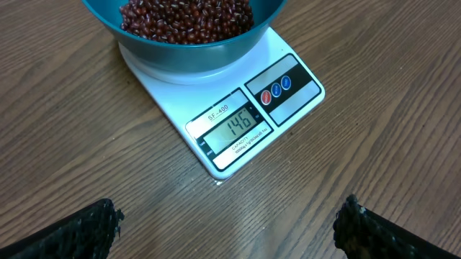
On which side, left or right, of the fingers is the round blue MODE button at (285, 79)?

right

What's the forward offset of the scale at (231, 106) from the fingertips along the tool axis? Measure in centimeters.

approx. 14.5 cm

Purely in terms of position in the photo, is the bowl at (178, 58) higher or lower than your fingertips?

higher

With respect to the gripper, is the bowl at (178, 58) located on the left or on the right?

left

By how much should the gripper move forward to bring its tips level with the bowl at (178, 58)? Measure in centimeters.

approx. 10.4 cm

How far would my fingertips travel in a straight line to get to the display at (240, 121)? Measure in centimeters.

approx. 13.9 cm

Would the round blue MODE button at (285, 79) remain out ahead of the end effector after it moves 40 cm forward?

no

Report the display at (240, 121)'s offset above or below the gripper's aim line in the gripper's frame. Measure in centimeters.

down 2.1 cm

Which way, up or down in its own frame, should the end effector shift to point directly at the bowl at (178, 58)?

up

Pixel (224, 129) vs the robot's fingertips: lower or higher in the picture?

higher

